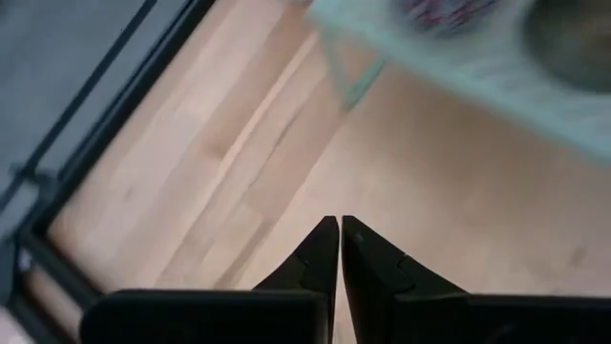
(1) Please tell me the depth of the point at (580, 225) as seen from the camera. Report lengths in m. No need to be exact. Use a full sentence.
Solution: The depth of the point at (580, 225) is 0.26 m.
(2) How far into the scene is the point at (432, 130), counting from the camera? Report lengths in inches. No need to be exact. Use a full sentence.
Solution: The range from the camera to the point at (432, 130) is 12 in.
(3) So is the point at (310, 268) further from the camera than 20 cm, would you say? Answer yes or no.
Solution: No
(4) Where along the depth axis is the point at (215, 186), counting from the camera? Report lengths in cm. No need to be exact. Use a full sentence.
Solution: Measured from the camera, the point at (215, 186) is 34 cm away.
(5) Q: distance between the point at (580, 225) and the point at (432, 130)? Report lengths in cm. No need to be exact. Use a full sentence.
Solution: The distance from the point at (580, 225) to the point at (432, 130) is 15 cm.
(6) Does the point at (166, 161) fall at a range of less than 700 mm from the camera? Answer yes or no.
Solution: Yes
